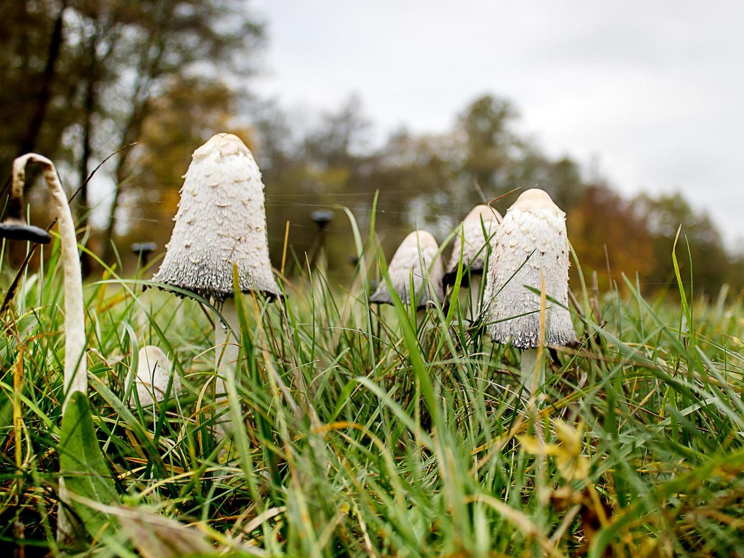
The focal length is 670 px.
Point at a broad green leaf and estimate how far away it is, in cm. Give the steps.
Pixel: (85, 465)
Endpoints: (72, 395), (99, 536)
Size in pixels = √((99 - 72)² + (536 - 395)²) = 144 px
True size ≈ 6.3 cm
Distance = focal length × true size / size in pixels = 670 × 6.3 / 144 = 29.3 cm
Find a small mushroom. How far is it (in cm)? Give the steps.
Pixel: (219, 239)
Endpoints: (219, 133), (219, 435)
Size in pixels = 435 - 133 = 302 px
True size ≈ 17.6 cm
Distance = focal length × true size / size in pixels = 670 × 17.6 / 302 = 39.0 cm
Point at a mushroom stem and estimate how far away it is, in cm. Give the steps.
Pixel: (69, 304)
Endpoints: (46, 159), (73, 541)
Size in pixels = √((73 - 46)² + (541 - 159)²) = 383 px
True size ≈ 16.4 cm
Distance = focal length × true size / size in pixels = 670 × 16.4 / 383 = 28.7 cm
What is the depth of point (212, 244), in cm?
38.6
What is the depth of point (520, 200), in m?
0.404
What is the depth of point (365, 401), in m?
0.393
